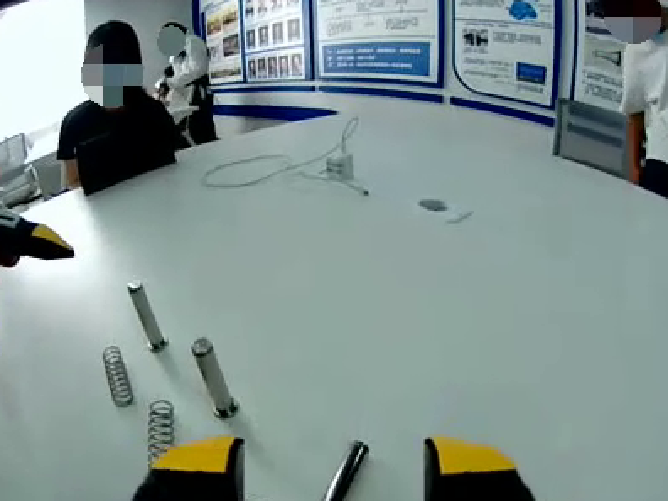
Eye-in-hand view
Query: What's the distance to pixel <613, 454> from the camera position?
A) 141 mm
B) 285 mm
C) 580 mm
Result: A
Query: Depth estimate for pixel <63, 71>, please.
A) 8493 mm
B) 1705 mm
C) 2911 mm
D) 4973 mm
Result: C
Query: Distance, pixel <193, 363> to pixel <285, 292>?
A) 103 mm
B) 55 mm
Result: A
Query: Depth to the table at pixel <549, 296>, please.
A) 285 mm
B) 443 mm
Result: A
Query: At what distance from the camera does pixel <284, 81> appear?
A) 5306 mm
B) 1913 mm
C) 3186 mm
D) 1149 mm
Result: C
